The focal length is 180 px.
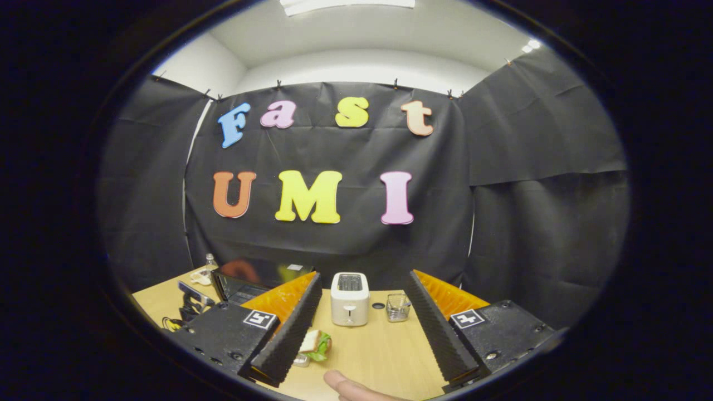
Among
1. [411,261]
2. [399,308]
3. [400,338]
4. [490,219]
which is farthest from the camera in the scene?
[411,261]

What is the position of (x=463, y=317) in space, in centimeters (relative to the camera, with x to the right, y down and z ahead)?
(5.3, 6.4, 6.1)

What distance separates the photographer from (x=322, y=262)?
91.5 cm

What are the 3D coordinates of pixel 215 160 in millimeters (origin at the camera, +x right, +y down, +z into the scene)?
(-955, -340, 869)

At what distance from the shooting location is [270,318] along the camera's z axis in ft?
0.213

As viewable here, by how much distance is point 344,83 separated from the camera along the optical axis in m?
0.935

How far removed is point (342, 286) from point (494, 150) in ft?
3.181

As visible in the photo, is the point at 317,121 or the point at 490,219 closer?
the point at 490,219

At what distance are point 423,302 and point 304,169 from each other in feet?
3.112

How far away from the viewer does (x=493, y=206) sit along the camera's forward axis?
0.689 metres

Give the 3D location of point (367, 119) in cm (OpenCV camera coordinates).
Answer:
(5.5, -57.2, 94.3)

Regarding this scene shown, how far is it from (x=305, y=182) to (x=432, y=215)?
0.724 meters

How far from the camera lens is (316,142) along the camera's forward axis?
937 millimetres

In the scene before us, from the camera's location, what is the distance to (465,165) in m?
0.892

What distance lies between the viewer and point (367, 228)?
919 millimetres

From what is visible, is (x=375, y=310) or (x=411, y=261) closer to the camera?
(x=375, y=310)

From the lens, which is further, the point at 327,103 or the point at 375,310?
the point at 327,103

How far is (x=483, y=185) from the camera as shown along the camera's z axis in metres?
0.763

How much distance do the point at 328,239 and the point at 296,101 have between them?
0.991 metres

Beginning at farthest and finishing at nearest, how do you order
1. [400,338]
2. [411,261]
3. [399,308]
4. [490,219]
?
1. [411,261]
2. [490,219]
3. [399,308]
4. [400,338]

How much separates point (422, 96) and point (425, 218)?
36.22 inches

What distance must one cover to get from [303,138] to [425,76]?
1078 mm

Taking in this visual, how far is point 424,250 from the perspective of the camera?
0.918 metres
